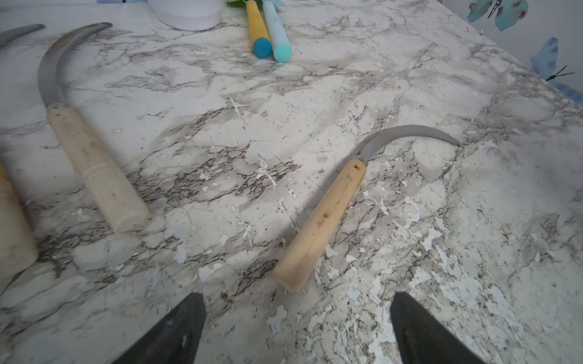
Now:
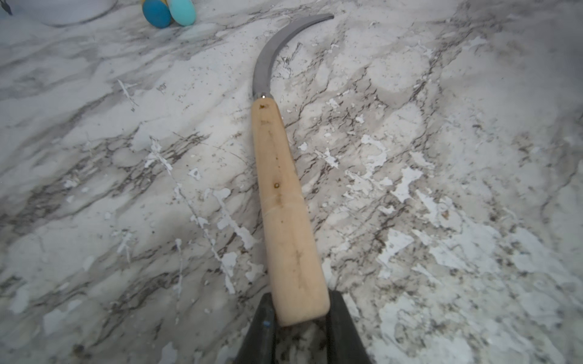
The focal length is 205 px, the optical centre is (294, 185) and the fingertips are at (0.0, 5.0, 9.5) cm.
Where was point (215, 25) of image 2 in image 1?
[302, 68]
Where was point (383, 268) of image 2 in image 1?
[411, 291]
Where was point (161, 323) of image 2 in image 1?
[275, 291]
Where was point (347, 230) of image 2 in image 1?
[391, 261]
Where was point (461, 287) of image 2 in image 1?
[455, 313]
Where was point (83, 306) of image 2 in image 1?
[223, 268]
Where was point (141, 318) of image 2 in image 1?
[262, 285]
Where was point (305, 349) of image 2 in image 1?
[363, 328]
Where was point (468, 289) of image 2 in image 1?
[459, 316]
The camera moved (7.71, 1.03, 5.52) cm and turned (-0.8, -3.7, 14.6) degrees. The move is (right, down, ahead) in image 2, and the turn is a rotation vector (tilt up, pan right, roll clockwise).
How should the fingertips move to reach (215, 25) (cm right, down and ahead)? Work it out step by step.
In image 1: (302, 68)
Lens distortion: small
Corrected for the turn = (302, 68) rotated by (0.8, 3.7, -14.6) degrees = (285, 64)
Parallax in x = 285 − 215 = 70 px
Pixels from centre = 285 − 294 = -9 px
Depth = (focal length × move right − pixels from centre × move ahead) ÷ parallax = (205 × 7.71 − (-9) × 5.52) ÷ 70 = (1580.55 − (-49.68)) ÷ 70 = 1630.23 ÷ 70 = 23.3 cm
Right of the camera ≈ -9.0 cm
Down from the camera ≈ -17.1 cm
Offset = (right, down, depth) − fingertips = (-9.0, -17.1, 23.3) − (0.0, 5.0, 9.5) = (-9.0, -22.1, 13.8) cm
Would closing now pinch that exact spot? no
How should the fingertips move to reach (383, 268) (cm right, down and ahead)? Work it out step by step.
In image 1: (411, 291)
Lens distortion: small
Corrected for the turn = (411, 291) rotated by (0.8, 3.7, -14.6) degrees = (452, 256)
Parallax in x = 452 − 383 = 69 px
Pixels from centre = 452 − 294 = 158 px
Depth = (focal length × move right − pixels from centre × move ahead) ÷ parallax = (205 × 7.71 − 158 × 5.52) ÷ 69 = (1580.55 − 872.16) ÷ 69 = 708.39 ÷ 69 = 10.3 cm
Right of the camera ≈ 4.5 cm
Down from the camera ≈ 3.9 cm
Offset = (right, down, depth) − fingertips = (4.5, 3.9, 10.3) − (0.0, 5.0, 9.5) = (4.5, -1.1, 0.8) cm
Would closing now pinch that exact spot? maybe
